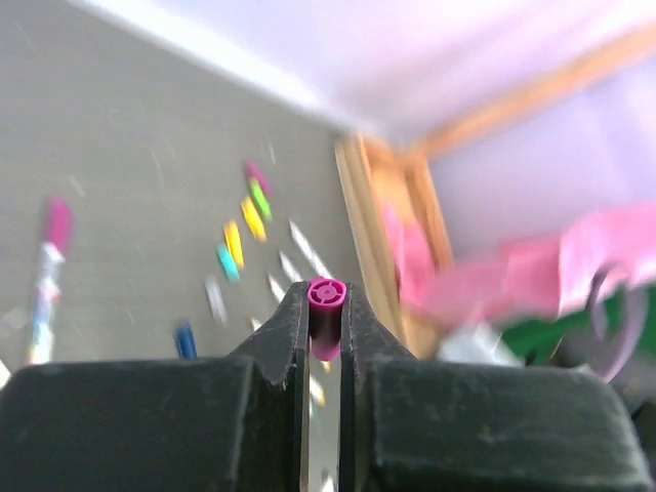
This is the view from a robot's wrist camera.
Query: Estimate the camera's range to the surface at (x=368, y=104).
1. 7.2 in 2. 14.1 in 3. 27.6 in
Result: 3
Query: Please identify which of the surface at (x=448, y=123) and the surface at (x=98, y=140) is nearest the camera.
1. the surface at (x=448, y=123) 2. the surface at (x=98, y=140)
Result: 2
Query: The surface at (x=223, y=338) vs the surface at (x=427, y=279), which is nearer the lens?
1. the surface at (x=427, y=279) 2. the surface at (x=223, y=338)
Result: 2
